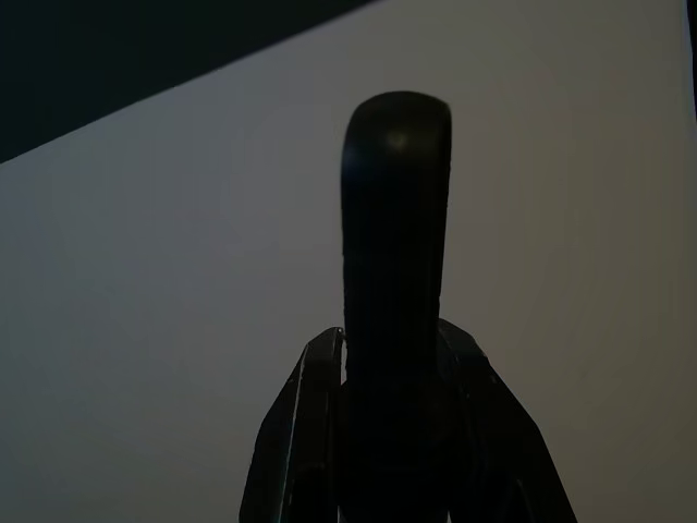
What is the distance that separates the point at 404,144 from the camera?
63 mm

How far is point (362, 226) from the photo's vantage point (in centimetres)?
6.6

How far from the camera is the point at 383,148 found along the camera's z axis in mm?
64

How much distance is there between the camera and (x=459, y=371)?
0.08 m

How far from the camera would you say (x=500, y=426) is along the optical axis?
0.227ft

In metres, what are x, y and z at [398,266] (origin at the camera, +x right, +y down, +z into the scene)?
(0.008, 0.002, 0.066)

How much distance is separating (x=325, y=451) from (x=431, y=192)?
0.04 meters

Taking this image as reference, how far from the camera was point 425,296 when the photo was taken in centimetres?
6.8

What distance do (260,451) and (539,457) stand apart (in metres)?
0.04

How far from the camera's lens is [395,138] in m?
0.06

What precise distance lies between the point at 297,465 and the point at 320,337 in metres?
0.03

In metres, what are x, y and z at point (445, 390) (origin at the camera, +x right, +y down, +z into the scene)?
(0.017, 0.023, 0.075)

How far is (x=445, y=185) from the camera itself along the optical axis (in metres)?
0.07

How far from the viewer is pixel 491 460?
65 millimetres

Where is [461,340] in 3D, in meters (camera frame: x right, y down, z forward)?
(0.022, 0.017, 0.087)

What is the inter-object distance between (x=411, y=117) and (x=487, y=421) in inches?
1.90

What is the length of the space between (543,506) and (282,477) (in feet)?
0.12
